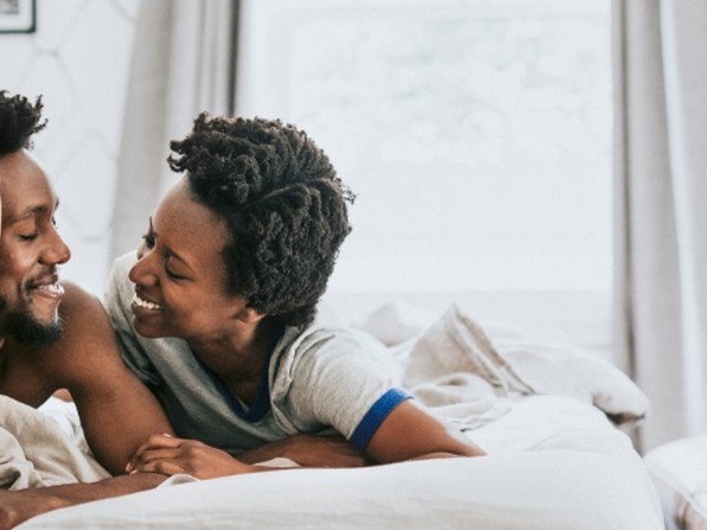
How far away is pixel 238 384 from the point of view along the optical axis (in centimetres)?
180

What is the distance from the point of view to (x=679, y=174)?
326 centimetres

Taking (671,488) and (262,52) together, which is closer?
(671,488)

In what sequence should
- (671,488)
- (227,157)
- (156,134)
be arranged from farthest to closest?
(156,134), (671,488), (227,157)

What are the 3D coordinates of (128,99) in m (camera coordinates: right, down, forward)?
(-0.75, -0.55, 3.55)

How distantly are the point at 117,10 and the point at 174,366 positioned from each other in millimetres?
2134

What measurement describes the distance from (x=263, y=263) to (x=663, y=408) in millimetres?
1947

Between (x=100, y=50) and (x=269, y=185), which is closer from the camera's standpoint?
(x=269, y=185)

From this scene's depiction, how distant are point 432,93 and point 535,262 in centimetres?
67

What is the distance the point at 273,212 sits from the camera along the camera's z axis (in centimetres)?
164

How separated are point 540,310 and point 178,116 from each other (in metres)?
1.32

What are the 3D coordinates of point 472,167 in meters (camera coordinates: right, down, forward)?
(0.40, -0.33, 3.67)

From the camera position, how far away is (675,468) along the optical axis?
7.69 ft

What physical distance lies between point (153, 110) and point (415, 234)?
974 millimetres

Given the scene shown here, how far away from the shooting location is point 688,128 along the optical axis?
324 cm

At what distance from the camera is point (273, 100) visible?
365 centimetres

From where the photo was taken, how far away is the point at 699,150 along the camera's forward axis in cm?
324

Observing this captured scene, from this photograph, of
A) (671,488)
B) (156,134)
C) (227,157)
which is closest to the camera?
(227,157)

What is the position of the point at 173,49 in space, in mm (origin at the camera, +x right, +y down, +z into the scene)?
(-574, -687, 3390)

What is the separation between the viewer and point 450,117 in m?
3.68

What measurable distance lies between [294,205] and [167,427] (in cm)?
40

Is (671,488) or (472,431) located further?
(671,488)

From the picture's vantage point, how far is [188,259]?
1.66 meters
